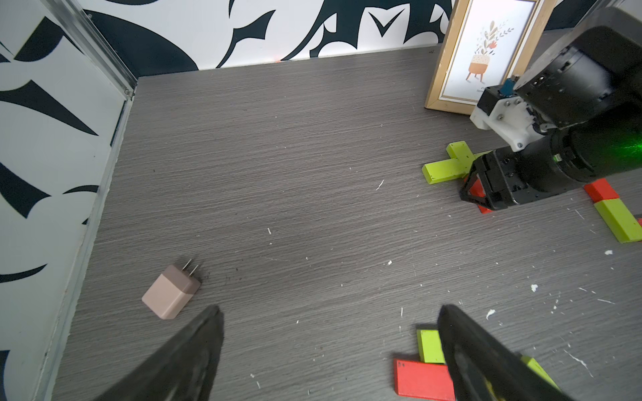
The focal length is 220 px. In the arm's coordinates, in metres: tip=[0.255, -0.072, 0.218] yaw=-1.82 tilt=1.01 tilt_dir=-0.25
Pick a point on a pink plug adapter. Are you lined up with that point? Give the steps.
Pink plug adapter: pixel (169, 294)
Spot straight below the gripper: (324, 332)
Offset right in the picture: about -0.186 m
Offset up in the picture: about 0.035 m
Picture right, in the arm's axes = (cos(yaw), sin(yaw)) = (cos(-1.82), sin(-1.82)) = (-0.247, -0.969)
Picture up, in the arm's axes = (-sin(yaw), cos(yaw)) = (0.969, -0.247)
Move = offset right * picture right + offset up * picture up = -0.186 * (-0.247, -0.969) + 0.035 * (0.969, -0.247) = (0.080, 0.172) m
Goal = tip + move = (0.255, -0.072) + (0.080, 0.172) = (0.335, 0.100) m
Length of the move = sqrt(0.080^2 + 0.172^2) = 0.190 m
Lined up (within 0.02 m)? 0.190 >= 0.02, so no
